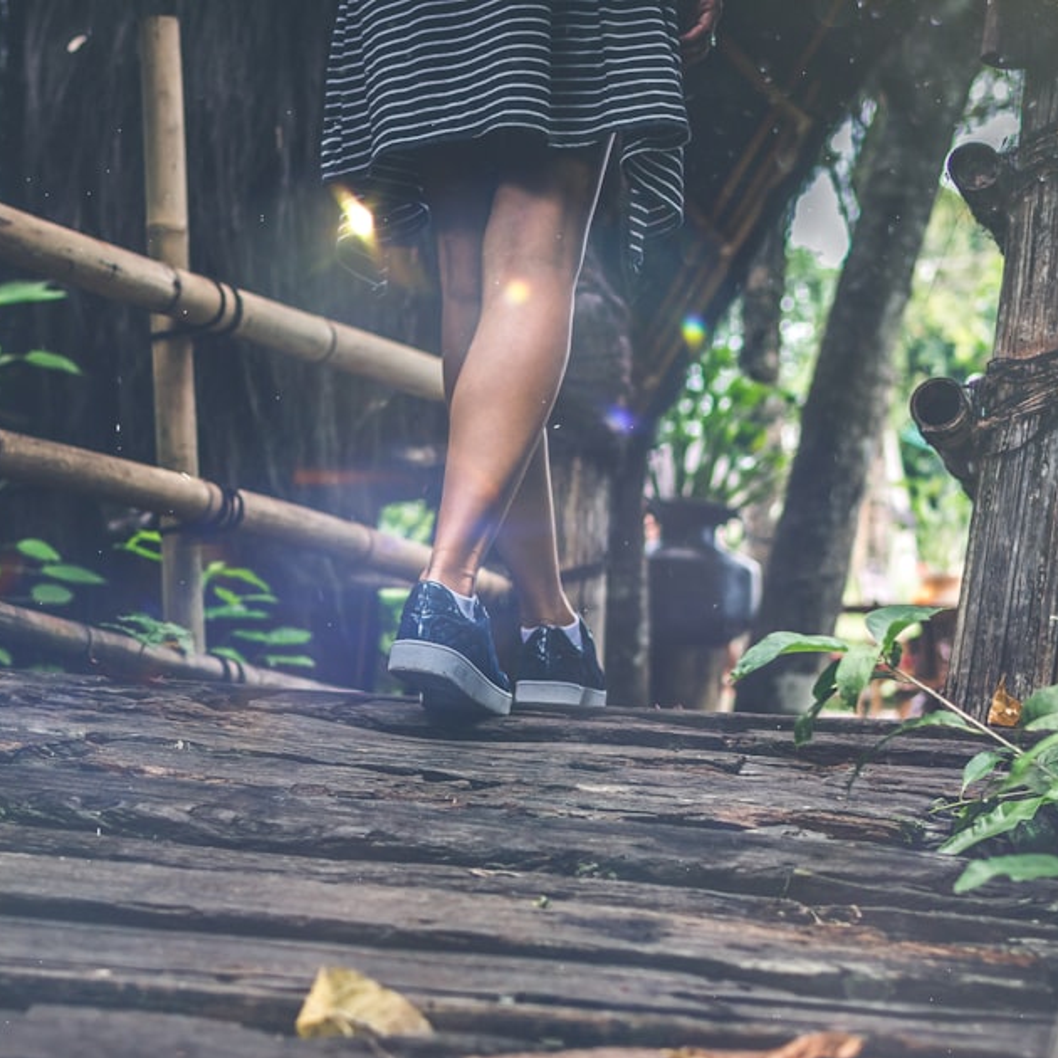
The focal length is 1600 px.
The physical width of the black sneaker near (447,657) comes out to 0.09 metres.
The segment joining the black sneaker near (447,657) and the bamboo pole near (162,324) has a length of 0.85 metres.
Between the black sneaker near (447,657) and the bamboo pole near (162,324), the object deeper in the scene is the bamboo pole.
